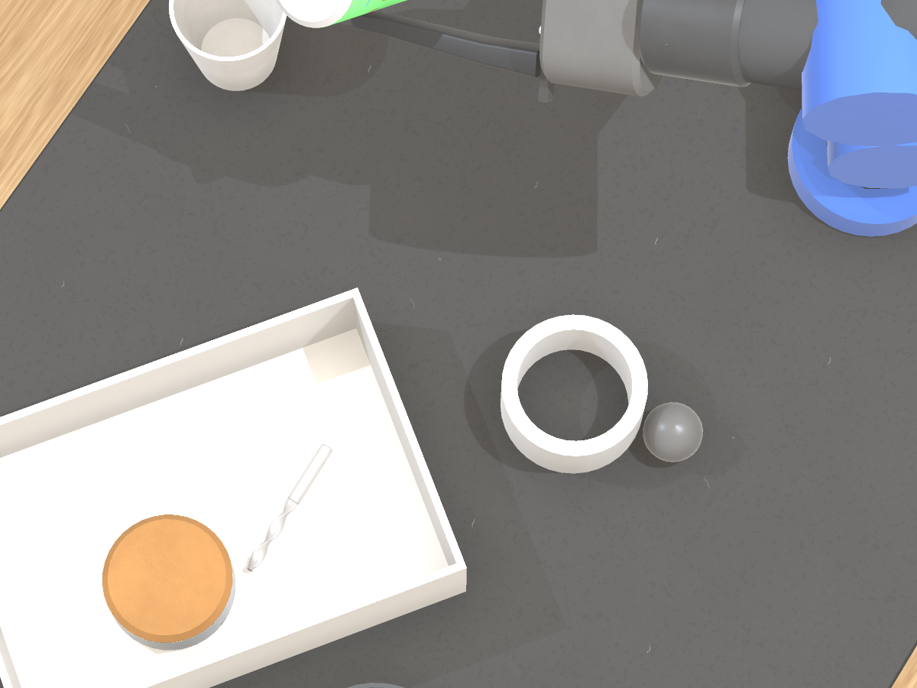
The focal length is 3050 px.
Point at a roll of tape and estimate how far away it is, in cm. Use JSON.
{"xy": [585, 340], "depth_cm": 203.8}
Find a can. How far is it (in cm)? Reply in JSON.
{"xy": [169, 582], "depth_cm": 197.9}
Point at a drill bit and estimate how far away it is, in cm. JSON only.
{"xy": [291, 503], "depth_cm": 202.3}
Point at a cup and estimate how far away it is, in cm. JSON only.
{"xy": [230, 38], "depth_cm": 212.0}
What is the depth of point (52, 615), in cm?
200.8
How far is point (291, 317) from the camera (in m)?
1.99
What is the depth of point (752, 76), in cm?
168.6
